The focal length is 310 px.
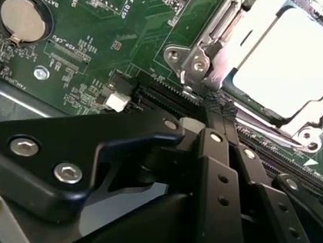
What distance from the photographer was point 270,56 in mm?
136

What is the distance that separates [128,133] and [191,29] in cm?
6.9

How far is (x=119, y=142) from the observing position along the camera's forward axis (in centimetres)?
9.3

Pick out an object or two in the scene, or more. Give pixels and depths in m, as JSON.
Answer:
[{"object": "cpu", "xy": [295, 62], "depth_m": 0.135}, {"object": "cover", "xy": [307, 118], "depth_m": 0.151}]

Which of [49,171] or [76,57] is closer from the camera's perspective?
[49,171]

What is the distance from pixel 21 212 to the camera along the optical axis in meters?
0.071

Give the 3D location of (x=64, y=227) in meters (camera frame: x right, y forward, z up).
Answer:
(-0.022, 0.072, -0.025)

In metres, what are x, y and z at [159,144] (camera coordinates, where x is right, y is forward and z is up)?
(-0.001, 0.106, -0.008)

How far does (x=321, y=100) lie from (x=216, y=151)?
0.073 meters

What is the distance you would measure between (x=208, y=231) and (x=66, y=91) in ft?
0.412

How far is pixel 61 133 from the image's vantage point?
0.086 metres

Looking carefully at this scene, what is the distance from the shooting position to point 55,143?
82 mm

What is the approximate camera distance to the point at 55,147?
8.0 cm

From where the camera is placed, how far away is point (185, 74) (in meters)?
0.150

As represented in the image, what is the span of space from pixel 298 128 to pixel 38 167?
131 millimetres

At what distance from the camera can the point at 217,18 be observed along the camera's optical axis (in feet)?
0.440

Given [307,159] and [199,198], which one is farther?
[307,159]

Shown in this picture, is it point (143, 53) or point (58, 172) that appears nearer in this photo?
point (58, 172)
